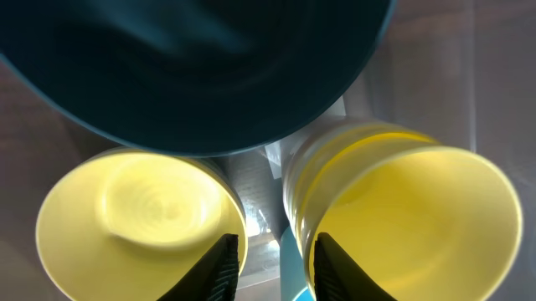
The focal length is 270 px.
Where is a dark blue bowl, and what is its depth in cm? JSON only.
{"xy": [194, 78], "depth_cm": 17.6}
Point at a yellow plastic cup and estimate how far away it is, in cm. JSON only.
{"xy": [138, 211], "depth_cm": 20.3}
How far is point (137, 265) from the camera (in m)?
0.20
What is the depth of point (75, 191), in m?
0.16
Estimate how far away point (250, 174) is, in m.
0.23
